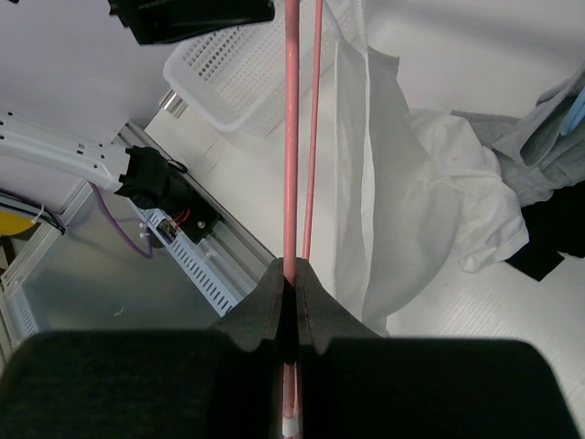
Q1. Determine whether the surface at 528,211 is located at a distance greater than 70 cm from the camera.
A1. no

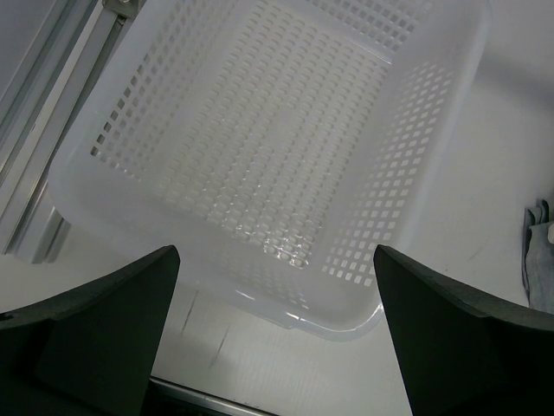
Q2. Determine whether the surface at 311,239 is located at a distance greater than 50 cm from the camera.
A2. no

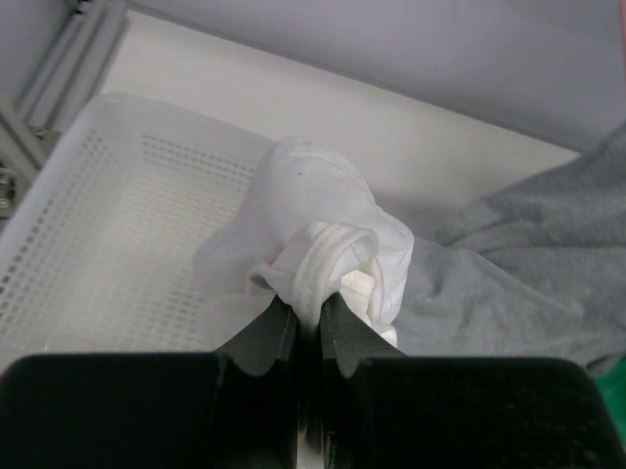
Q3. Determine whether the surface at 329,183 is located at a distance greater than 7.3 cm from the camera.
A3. yes

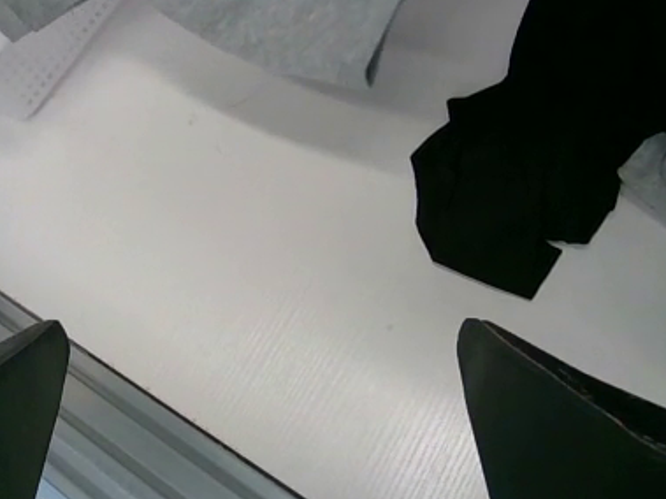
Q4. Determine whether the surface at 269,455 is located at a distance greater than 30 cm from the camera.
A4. yes

